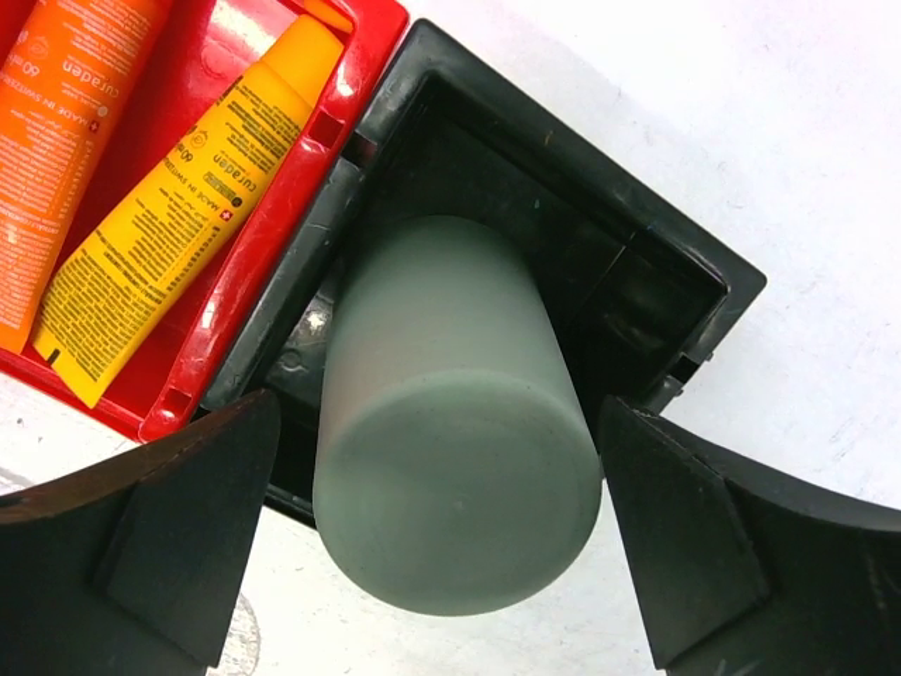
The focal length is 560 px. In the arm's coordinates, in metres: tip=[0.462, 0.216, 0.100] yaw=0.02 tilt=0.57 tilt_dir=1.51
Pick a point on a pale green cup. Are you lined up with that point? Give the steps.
Pale green cup: at (451, 466)
Going straight down, the gripper lands at: (436, 405)
Offset right in the image ≈ 0.001 m
Offset up in the image ≈ 0.005 m, ignoring height (the point only appears below the landing spot because of the viewpoint)
Image right, in the arm's axes = (cos(yaw), sin(yaw)) = (cos(0.02), sin(0.02)) = (1.000, 0.020)
Image up, in the arm's axes = (-sin(yaw), cos(yaw)) = (-0.020, 1.000)
Move = offset right · image right + offset up · image up = 0.001 · (1.000, 0.020) + 0.005 · (-0.020, 1.000) = (0.001, 0.005) m
New position = tip + move = (0.462, 0.216) + (0.001, 0.005) = (0.463, 0.221) m
Length of the move = √(0.001² + 0.005²) = 0.005 m
Lined up (within 0.02 m)? 0.005 < 0.02, so yes
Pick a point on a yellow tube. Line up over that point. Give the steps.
Yellow tube: at (185, 227)
Going straight down, the gripper lands at: (436, 405)
Offset right in the image ≈ -0.080 m
Offset up in the image ≈ 0.042 m
Image right, in the arm's axes = (cos(yaw), sin(yaw)) = (cos(0.02), sin(0.02)) = (1.000, 0.020)
Image up, in the arm's axes = (-sin(yaw), cos(yaw)) = (-0.020, 1.000)
Move = offset right · image right + offset up · image up = -0.080 · (1.000, 0.020) + 0.042 · (-0.020, 1.000) = (-0.081, 0.040) m
New position = tip + move = (0.462, 0.216) + (-0.081, 0.040) = (0.381, 0.256) m
Length of the move = √((-0.081)² + 0.040²) = 0.090 m
Lined up before moving (within 0.02 m)? 0.090 ≥ 0.02, so no
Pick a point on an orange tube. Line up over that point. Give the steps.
Orange tube: at (64, 127)
Going straight down, the gripper lands at: (436, 405)
Offset right in the image ≈ -0.114 m
Offset up in the image ≈ 0.072 m
Image right, in the arm's axes = (cos(yaw), sin(yaw)) = (cos(0.02), sin(0.02)) = (1.000, 0.020)
Image up, in the arm's axes = (-sin(yaw), cos(yaw)) = (-0.020, 1.000)
Move = offset right · image right + offset up · image up = -0.114 · (1.000, 0.020) + 0.072 · (-0.020, 1.000) = (-0.115, 0.070) m
New position = tip + move = (0.462, 0.216) + (-0.115, 0.070) = (0.347, 0.286) m
Length of the move = √((-0.115)² + 0.070²) = 0.135 m
Lined up before moving (within 0.02 m)? 0.135 ≥ 0.02, so no
